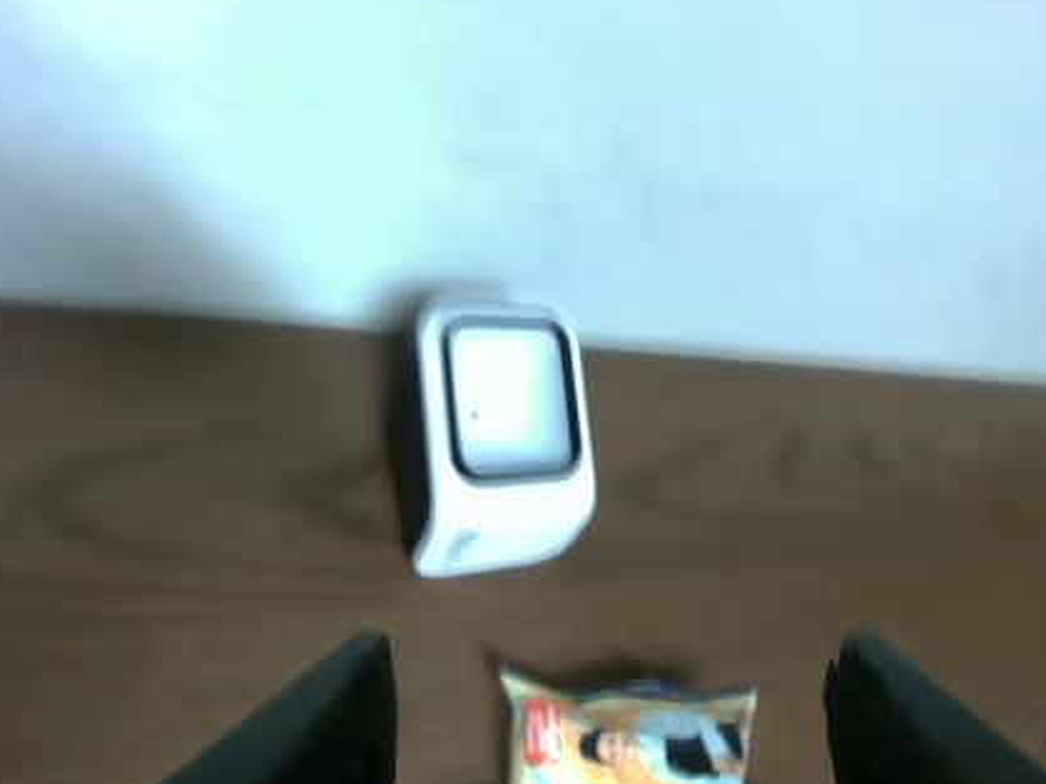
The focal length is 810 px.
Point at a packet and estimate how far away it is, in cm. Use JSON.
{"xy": [631, 752], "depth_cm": 36.2}
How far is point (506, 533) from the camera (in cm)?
39.0
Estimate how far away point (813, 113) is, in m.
0.406
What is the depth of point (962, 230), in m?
0.538
